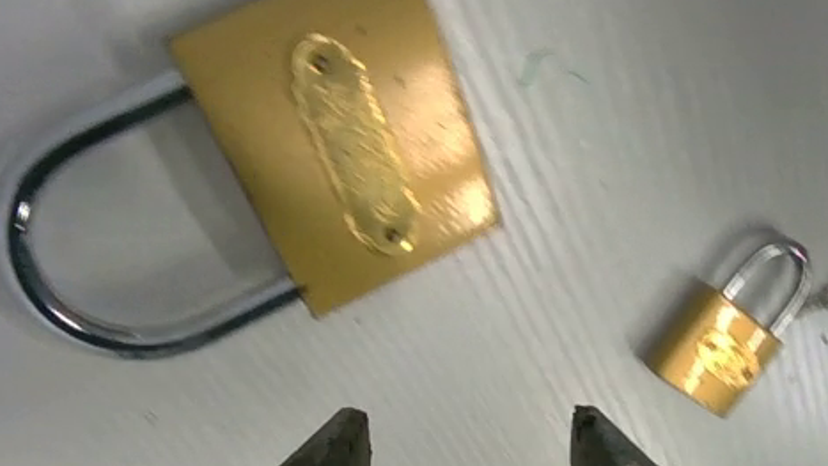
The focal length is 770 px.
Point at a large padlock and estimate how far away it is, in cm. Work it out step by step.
Pixel: (335, 146)
Edges: (9, 276), (458, 85)
Size in the image = sqrt((458 - 9)**2 + (276 - 85)**2) = 488 px
Actual size ~ 10.2 cm
Depth = focal length * actual size / size in the image = 770 * 10.2 / 488 = 16.1 cm
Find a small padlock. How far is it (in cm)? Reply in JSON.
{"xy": [722, 339], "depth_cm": 23.3}
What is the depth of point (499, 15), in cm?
17.4
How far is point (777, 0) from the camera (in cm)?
20.1
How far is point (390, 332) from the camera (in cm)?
19.9
